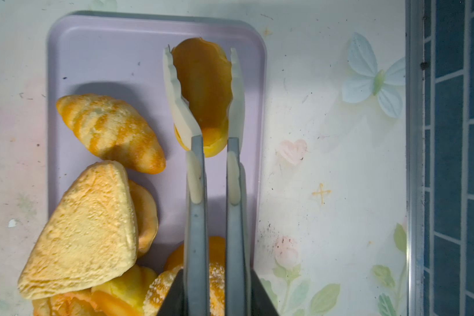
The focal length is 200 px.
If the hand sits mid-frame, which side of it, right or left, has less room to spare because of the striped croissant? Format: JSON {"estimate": "left"}
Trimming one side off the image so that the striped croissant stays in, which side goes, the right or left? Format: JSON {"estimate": "right"}
